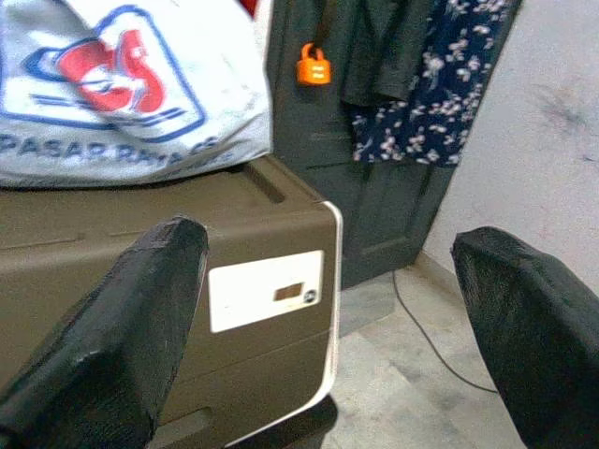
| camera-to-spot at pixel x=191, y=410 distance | 29.8 cm |
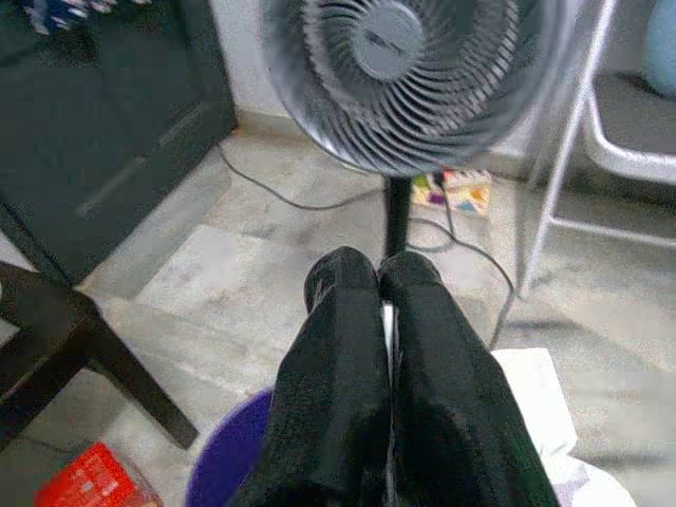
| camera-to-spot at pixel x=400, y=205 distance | 62.3 cm |
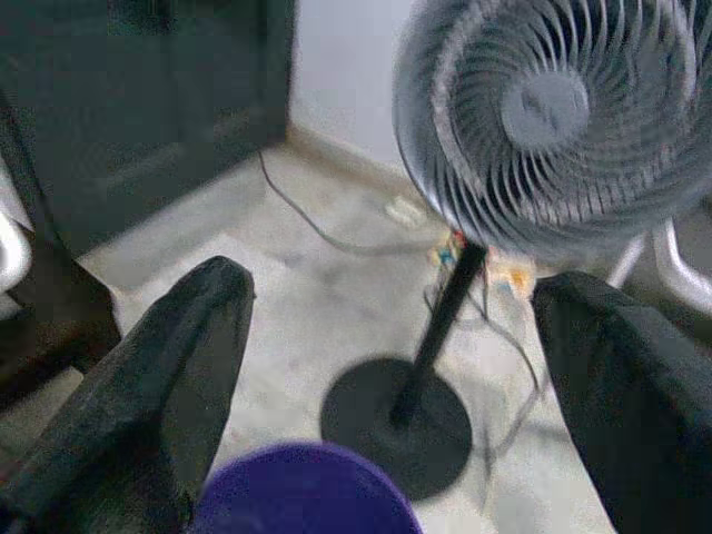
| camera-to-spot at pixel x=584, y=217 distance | 37.9 cm |
